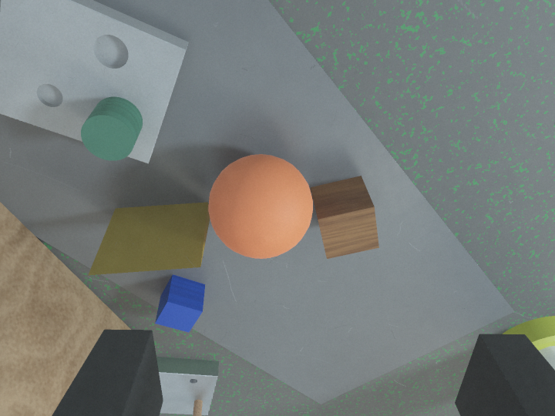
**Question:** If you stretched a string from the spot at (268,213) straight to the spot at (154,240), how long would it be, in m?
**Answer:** 0.07

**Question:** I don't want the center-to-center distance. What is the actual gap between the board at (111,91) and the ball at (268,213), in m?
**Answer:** 0.04

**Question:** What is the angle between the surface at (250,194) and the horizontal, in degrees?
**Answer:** 50

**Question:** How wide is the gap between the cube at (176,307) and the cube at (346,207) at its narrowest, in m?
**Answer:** 0.10

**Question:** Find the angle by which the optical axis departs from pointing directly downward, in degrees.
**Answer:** 37

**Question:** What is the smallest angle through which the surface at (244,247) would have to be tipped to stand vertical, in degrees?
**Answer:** 65

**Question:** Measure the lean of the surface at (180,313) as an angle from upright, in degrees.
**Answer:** 90

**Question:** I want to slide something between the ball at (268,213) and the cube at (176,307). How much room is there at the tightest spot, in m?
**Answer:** 0.07

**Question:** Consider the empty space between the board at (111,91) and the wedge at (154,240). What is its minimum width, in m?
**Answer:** 0.04

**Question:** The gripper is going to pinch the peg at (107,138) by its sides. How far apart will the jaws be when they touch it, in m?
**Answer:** 0.02

